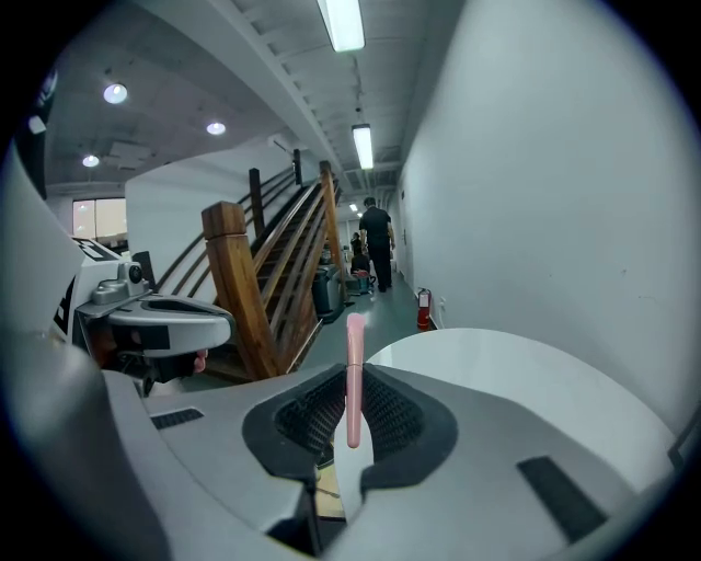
What's the camera's distance to the slim pale-pink stick near (354, 373)?
a) 18 centimetres b) 29 centimetres c) 11 centimetres d) 6 centimetres
-> c)
Identify the one closer to the camera: point (242, 283) or point (450, 318).
a) point (242, 283) b) point (450, 318)
-> a)
Which of point (432, 317) or point (241, 178) is the shorter distance from the camera?
a) point (241, 178) b) point (432, 317)
-> b)
Identify the one closer to the camera: point (253, 205) or point (428, 319).
a) point (253, 205) b) point (428, 319)
-> b)
What's the depth to point (489, 233)?
a) 37 centimetres b) 68 centimetres
-> b)
If you measured straight from point (489, 233) to the slim pale-pink stick near (354, 373) with a ruler, what would you get?
a) 62 centimetres b) 141 centimetres c) 94 centimetres d) 42 centimetres
-> c)
